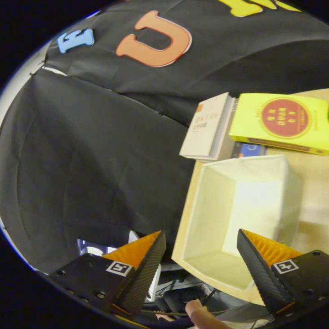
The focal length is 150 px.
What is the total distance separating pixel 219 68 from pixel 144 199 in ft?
3.024

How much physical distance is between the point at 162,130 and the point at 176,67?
1.592 feet

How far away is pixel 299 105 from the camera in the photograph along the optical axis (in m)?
0.226

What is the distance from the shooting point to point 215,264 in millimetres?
269

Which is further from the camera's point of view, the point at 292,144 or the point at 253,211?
the point at 253,211

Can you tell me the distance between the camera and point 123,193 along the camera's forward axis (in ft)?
2.992

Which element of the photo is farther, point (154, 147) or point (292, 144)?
point (154, 147)

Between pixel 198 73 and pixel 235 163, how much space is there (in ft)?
1.515

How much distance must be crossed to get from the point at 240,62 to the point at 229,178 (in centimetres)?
46.2

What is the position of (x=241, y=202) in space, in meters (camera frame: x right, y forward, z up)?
(0.212, 0.363, -0.125)

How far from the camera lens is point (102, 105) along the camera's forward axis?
2.534ft

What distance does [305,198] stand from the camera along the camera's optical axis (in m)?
0.210

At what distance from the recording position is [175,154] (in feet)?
3.150

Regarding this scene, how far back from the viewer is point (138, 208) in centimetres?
94.8

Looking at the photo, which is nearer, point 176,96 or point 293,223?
point 293,223

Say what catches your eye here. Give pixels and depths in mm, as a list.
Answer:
- open box [222,201]: 372 mm

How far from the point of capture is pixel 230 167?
0.311 metres

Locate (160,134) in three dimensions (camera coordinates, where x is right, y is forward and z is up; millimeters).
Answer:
(-30, 914, 217)
